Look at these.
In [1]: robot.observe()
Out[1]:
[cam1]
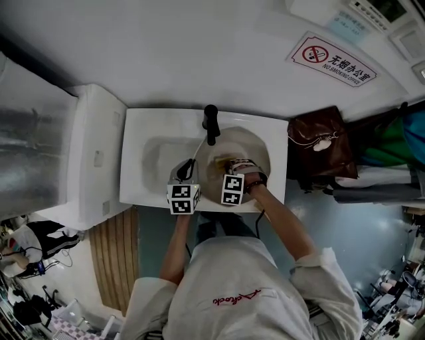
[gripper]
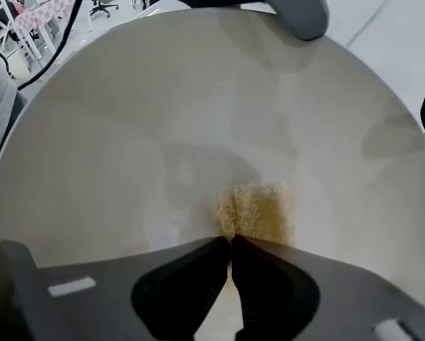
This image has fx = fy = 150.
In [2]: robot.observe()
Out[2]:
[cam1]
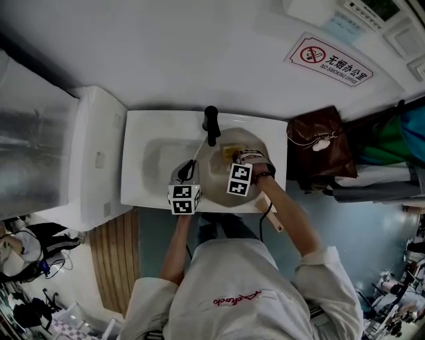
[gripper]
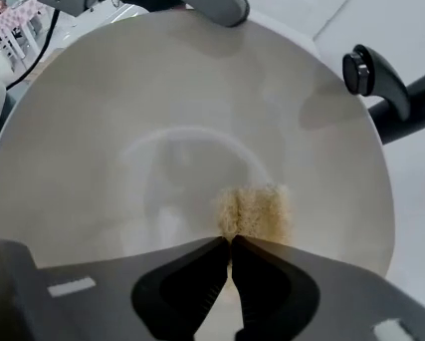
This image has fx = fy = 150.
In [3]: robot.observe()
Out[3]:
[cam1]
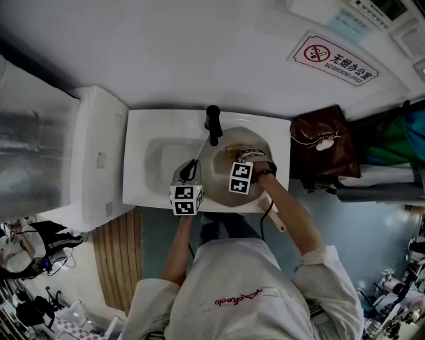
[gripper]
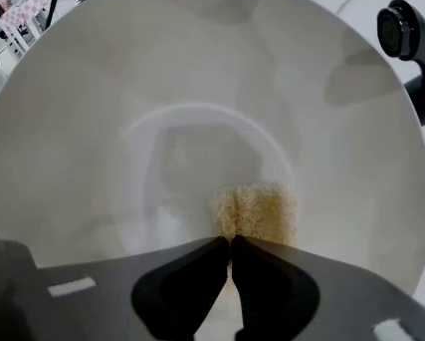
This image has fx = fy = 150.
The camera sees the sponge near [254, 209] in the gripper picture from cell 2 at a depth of 11 cm.
